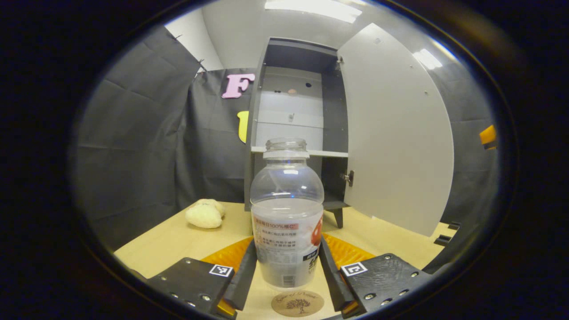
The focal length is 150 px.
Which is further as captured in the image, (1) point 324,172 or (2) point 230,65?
(2) point 230,65

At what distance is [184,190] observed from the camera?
33.61 inches

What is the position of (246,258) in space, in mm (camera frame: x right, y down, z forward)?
(-31, 91, 90)

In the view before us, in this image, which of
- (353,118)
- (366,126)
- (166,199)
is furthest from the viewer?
(166,199)

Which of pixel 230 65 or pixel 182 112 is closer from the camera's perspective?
pixel 182 112

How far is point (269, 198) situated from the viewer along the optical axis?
0.337 ft

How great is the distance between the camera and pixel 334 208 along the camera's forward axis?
0.46 m

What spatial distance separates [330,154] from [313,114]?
40.2 centimetres

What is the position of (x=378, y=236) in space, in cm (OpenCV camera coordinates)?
(36.6, 32.7, 38.4)

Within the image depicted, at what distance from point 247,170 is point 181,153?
0.80m

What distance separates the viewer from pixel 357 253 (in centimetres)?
8.6

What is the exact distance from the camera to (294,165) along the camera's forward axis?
4.46 inches

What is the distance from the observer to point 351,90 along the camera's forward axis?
442mm

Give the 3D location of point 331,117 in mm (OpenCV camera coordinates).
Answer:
(238, -252, 650)

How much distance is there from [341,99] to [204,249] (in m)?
0.82

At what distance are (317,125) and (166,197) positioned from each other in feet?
3.65

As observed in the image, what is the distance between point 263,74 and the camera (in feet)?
2.00

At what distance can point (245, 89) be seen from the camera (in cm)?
109.2

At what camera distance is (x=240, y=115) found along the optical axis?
1.03m

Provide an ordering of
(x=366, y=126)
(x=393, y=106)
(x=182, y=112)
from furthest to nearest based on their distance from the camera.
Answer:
(x=182, y=112)
(x=366, y=126)
(x=393, y=106)

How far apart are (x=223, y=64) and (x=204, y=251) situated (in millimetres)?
3424

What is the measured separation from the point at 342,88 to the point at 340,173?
0.42 meters
